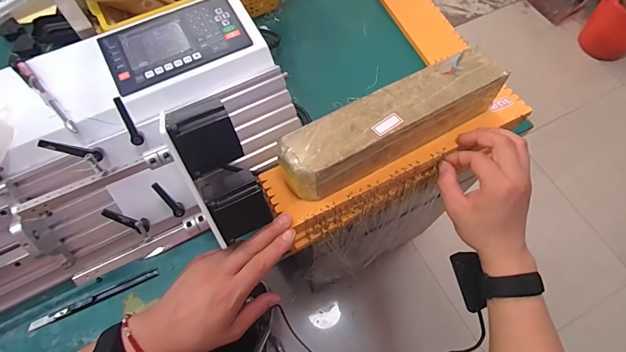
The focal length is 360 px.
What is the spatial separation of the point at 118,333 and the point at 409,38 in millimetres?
615

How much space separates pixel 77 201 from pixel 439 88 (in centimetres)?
43.9

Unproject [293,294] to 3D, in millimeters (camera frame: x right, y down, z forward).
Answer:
(-63, 381, 1147)

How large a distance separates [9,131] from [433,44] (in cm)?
61.9

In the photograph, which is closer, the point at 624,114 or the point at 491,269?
the point at 491,269

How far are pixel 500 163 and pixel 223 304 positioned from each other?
335 mm

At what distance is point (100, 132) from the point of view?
41.9cm

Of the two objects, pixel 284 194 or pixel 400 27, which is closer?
pixel 284 194

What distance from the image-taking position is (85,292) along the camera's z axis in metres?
0.461

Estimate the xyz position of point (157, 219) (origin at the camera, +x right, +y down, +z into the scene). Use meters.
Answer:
(-0.198, 0.055, 0.455)

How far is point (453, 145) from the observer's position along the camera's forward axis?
1.451ft

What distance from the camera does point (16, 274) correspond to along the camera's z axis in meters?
0.416

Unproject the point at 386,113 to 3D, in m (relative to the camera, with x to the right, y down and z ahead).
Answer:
(0.081, -0.069, 0.394)

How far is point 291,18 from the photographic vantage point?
2.197 feet

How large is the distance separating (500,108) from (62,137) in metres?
0.531

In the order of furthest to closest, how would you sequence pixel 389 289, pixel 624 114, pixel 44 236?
pixel 624 114
pixel 389 289
pixel 44 236

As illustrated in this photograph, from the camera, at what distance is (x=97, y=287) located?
0.464 m

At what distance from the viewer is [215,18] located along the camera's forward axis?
46.6cm

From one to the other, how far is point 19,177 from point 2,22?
43.4 cm

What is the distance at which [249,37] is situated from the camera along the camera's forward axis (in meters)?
0.457

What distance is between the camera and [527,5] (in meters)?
1.657

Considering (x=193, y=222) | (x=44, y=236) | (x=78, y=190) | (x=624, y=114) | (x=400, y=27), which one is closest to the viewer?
(x=78, y=190)

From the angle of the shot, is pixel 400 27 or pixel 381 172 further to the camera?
pixel 400 27
